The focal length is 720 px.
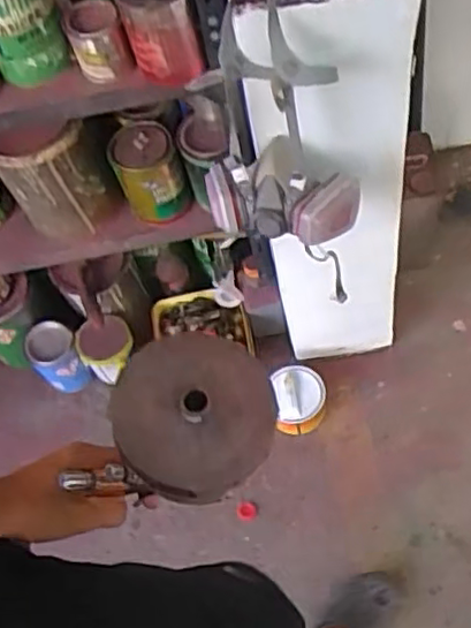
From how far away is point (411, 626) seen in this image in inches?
51.16

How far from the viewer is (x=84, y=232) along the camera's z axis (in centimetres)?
134.1

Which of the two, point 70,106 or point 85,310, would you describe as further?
point 85,310

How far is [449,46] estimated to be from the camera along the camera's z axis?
153.3 cm

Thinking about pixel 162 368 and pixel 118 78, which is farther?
pixel 118 78

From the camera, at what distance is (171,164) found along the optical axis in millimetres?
1239

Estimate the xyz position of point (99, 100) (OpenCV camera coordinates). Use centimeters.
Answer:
(-18.7, -29.5, 111.0)

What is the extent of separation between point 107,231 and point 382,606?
845 mm

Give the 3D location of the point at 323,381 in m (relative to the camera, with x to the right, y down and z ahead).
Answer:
(0.188, 0.148, 1.518)

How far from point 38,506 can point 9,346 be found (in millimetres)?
1164

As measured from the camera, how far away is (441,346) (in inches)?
61.91

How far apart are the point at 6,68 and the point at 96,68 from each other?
4.90 inches

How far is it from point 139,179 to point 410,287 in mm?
685

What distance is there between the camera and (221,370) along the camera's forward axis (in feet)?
1.549

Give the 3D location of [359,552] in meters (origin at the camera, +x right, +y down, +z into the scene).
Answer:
(0.251, 0.483, 1.388)

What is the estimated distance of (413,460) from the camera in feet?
4.806

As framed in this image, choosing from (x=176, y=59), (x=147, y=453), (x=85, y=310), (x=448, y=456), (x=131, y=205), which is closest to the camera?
(x=147, y=453)

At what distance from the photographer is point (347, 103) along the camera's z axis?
99.4cm

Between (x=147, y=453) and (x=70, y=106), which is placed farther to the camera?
(x=70, y=106)

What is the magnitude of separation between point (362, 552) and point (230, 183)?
0.791 meters

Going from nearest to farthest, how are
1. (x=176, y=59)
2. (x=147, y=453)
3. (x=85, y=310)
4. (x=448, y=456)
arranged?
1. (x=147, y=453)
2. (x=176, y=59)
3. (x=448, y=456)
4. (x=85, y=310)

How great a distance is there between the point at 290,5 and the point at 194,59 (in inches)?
7.83

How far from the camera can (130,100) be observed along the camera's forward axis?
1.098 metres
